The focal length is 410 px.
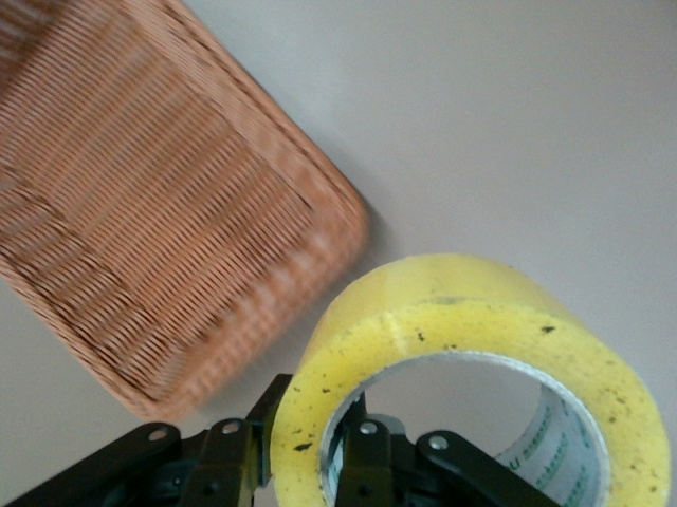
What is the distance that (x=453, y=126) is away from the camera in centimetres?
32.4

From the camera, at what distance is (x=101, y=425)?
39.4 centimetres

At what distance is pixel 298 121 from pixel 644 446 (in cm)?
30.4

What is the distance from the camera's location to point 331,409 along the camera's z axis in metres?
0.114

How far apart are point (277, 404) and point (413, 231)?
228mm

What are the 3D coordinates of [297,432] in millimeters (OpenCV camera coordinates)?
(-13, 50, 117)

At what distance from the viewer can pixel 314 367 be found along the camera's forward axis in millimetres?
111

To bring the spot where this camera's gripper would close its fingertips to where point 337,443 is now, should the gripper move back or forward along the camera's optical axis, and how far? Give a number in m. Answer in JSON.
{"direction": "back", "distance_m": 0.040}

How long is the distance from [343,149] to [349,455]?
270 millimetres

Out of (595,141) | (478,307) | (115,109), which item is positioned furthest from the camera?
(115,109)

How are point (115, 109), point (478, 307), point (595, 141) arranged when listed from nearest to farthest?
point (478, 307)
point (595, 141)
point (115, 109)

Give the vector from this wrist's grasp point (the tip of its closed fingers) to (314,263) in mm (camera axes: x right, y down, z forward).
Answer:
(-9, -58, 130)

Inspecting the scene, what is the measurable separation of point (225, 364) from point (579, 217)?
11.69 inches

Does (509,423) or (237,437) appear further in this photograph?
(509,423)

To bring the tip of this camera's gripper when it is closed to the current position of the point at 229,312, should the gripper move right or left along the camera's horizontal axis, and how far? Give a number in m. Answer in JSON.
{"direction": "left", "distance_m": 0.088}

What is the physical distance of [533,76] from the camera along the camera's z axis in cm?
31.4

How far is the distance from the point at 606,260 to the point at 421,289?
0.288 meters

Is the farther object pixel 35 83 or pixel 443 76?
pixel 35 83

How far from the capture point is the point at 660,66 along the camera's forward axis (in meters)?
0.304

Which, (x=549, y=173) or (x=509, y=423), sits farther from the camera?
(x=509, y=423)

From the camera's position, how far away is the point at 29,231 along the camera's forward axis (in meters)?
0.341

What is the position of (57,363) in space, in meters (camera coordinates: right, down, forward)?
(-0.273, 0.102, 0.390)

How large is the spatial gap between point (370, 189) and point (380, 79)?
0.286 feet

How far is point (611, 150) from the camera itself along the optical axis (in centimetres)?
31.5

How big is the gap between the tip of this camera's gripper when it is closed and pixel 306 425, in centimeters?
5.0

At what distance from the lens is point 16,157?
0.360 metres

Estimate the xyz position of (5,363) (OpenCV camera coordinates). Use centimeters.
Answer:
(-32.7, 10.3, 39.6)
